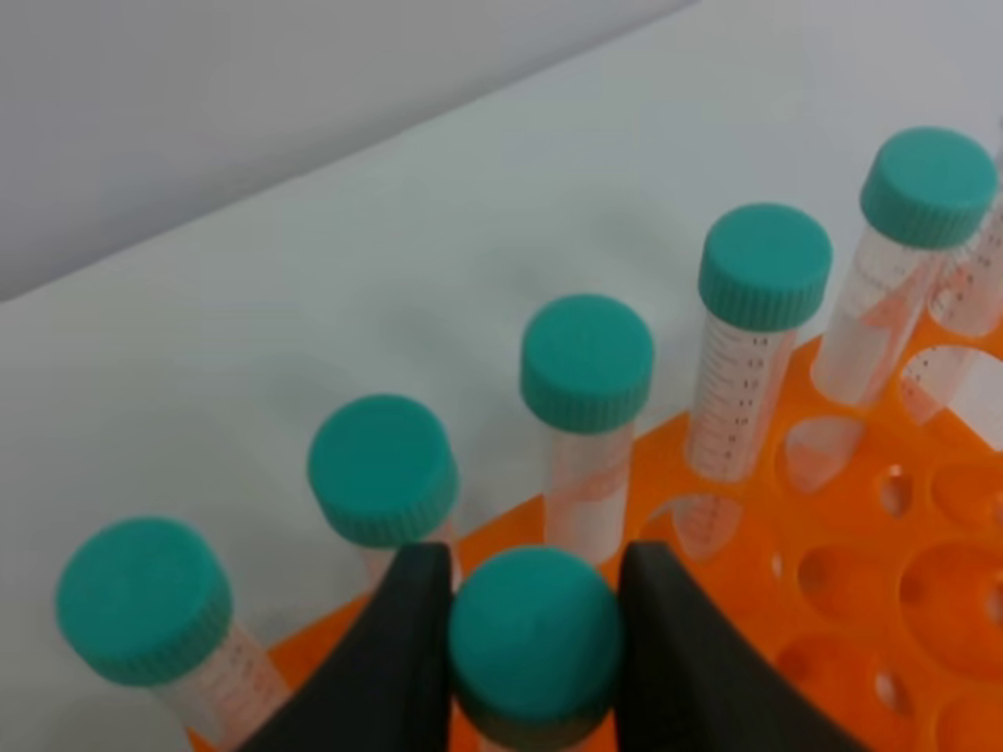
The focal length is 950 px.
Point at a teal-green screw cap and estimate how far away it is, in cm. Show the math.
Position in the image: (536, 638)
Endpoints: (448, 649), (622, 649)
Size in pixels = 622 − 448 = 174 px
True size ≈ 1.9 cm
Distance = focal length × true size ÷ size in pixels = 950 × 1.9 ÷ 174 = 10.4 cm
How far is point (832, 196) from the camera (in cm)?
36.3
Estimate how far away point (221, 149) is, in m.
0.357
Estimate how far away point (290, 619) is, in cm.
26.4
